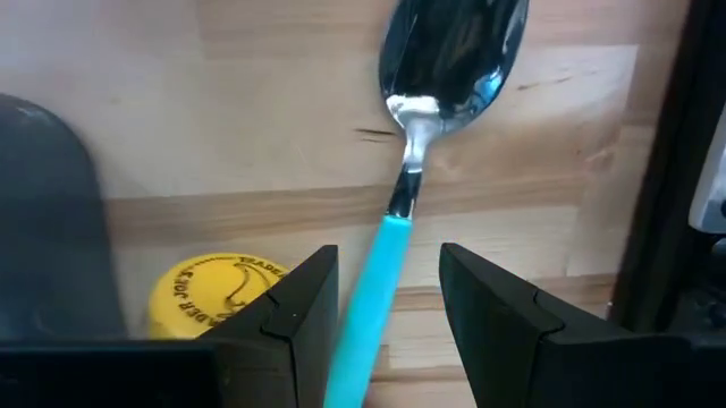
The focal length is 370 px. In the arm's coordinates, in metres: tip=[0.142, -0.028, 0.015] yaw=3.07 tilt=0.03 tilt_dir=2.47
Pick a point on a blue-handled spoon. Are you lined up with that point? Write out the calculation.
Blue-handled spoon: at (422, 147)
Going straight down, the gripper lands at: (389, 230)
Error right in the image ≈ 0.010 m
Error up in the image ≈ 0.029 m
Image right, in the arm's axes = (cos(yaw), sin(yaw)) = (cos(3.07), sin(3.07)) = (-0.997, 0.072)
Image up, in the arm's axes = (-sin(yaw), cos(yaw)) = (-0.072, -0.997)
Move = error right × image right + error up × image up = 0.010 × (-0.997, 0.072) + 0.029 × (-0.072, -0.997) = (-0.012, -0.028) m
Goal = tip + move = (0.142, -0.028) + (-0.012, -0.028) = (0.130, -0.056) m
Length of the move = √((-0.012)² + (-0.028)²) = 0.030 m
Lined up (within 0.02 m)? 0.030 ≥ 0.02, so no
